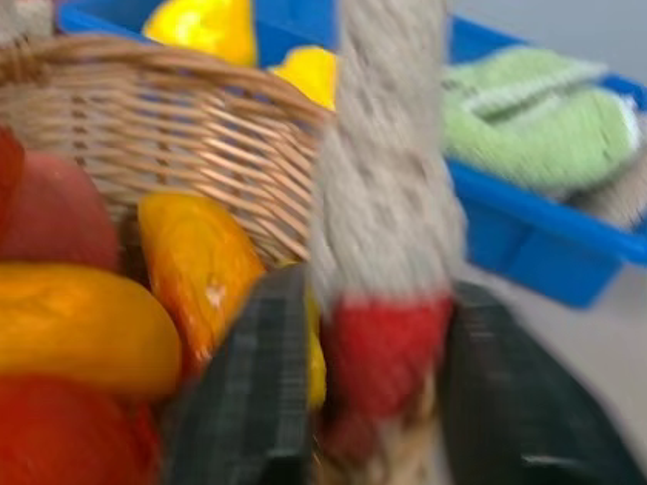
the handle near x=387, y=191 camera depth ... 0.078 metres
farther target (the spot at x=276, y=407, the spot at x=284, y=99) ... the spot at x=284, y=99
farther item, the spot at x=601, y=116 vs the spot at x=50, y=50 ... the spot at x=601, y=116
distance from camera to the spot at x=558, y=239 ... 0.320 metres
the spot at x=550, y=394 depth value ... 0.070 metres
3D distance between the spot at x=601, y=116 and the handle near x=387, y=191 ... 0.299 metres
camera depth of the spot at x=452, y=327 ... 0.085 metres
